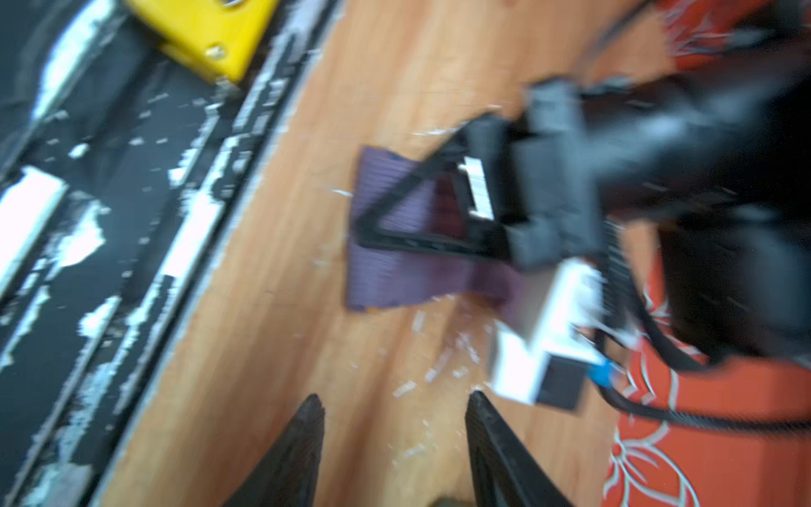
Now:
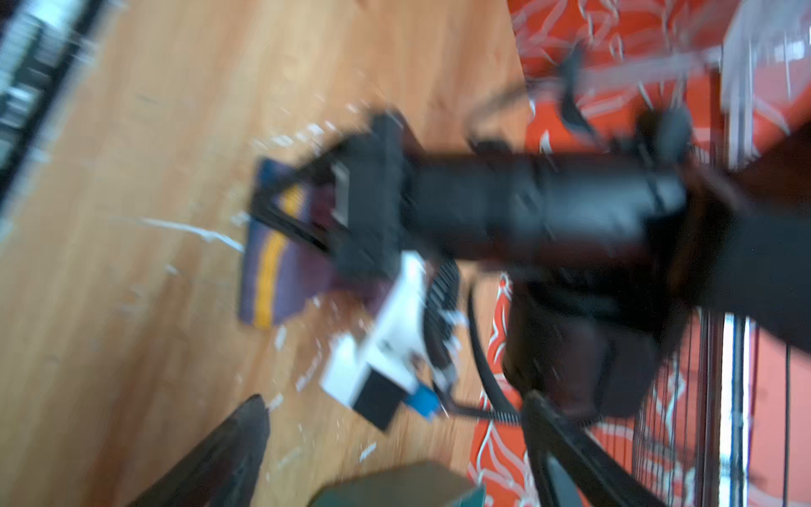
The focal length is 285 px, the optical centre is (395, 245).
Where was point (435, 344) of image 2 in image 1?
moved
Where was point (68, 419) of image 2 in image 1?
[270, 349]
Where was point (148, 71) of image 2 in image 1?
[351, 67]
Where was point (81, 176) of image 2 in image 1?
[302, 148]
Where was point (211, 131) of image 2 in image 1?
[386, 119]
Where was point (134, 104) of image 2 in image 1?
[339, 94]
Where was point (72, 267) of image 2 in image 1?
[287, 221]
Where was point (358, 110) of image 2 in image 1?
[501, 107]
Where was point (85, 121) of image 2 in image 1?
[309, 105]
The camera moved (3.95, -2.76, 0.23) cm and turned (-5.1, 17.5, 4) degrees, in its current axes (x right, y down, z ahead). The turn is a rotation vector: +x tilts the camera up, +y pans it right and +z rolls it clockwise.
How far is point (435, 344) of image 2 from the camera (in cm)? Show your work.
In image 1: it moved, so can't triangulate
Estimated depth ≈ 13.8 cm
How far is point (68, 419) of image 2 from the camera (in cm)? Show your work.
In image 1: (270, 349)
Lens distortion: small, but non-square pixels can throw off triangulation
Estimated depth ≈ 12.6 cm
